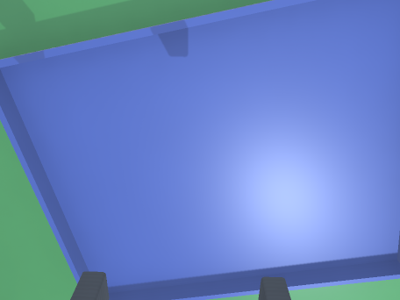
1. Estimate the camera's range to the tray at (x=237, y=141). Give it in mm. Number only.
228
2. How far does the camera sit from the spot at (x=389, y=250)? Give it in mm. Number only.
259
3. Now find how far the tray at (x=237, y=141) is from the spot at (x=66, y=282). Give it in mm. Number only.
200
